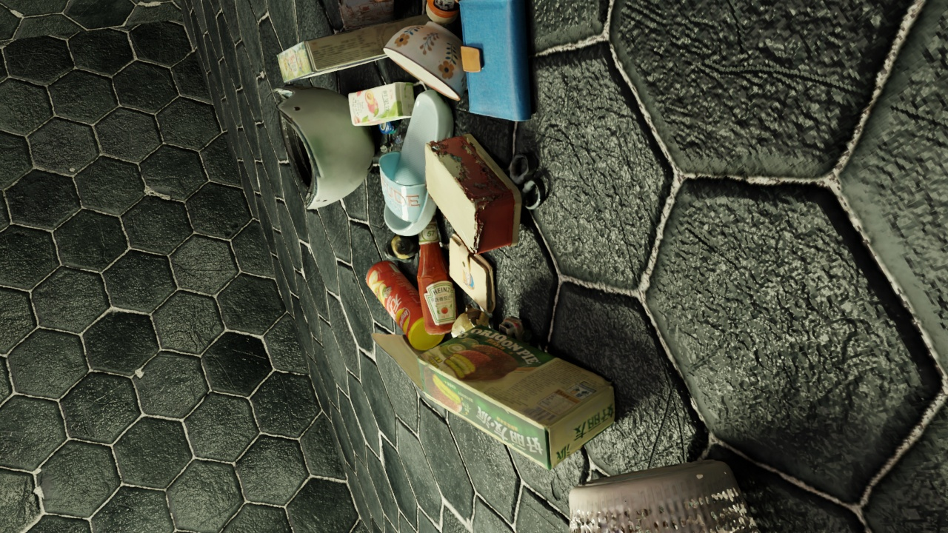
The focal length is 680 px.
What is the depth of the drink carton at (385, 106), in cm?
107.0
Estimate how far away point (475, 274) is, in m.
1.002
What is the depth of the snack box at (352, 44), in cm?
96.6
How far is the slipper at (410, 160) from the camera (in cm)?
100.6
